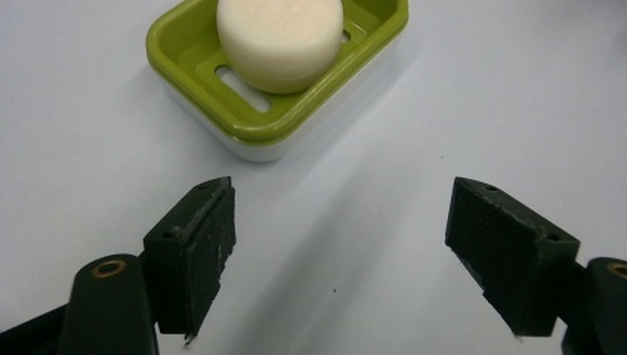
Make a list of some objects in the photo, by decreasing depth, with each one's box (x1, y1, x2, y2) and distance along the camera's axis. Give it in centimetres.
green soap dish: [146, 0, 408, 161], 17.6 cm
white soap bar: [216, 0, 343, 93], 15.0 cm

